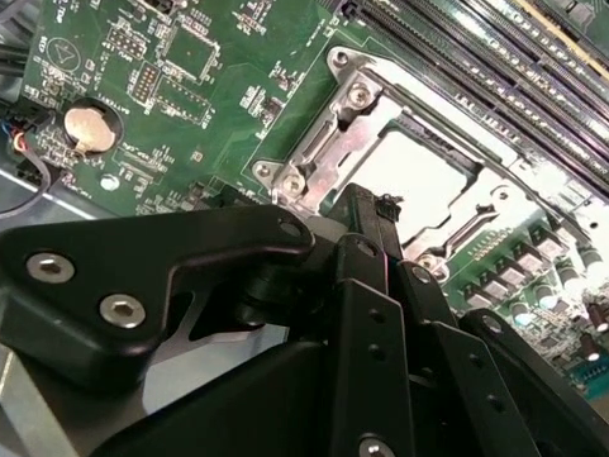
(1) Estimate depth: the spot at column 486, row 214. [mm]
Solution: ~201mm
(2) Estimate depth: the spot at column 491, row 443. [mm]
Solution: ~72mm
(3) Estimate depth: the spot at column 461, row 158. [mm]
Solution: ~189mm
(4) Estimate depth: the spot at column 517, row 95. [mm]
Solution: ~172mm
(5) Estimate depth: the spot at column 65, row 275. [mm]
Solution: ~74mm
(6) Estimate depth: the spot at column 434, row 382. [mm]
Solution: ~90mm
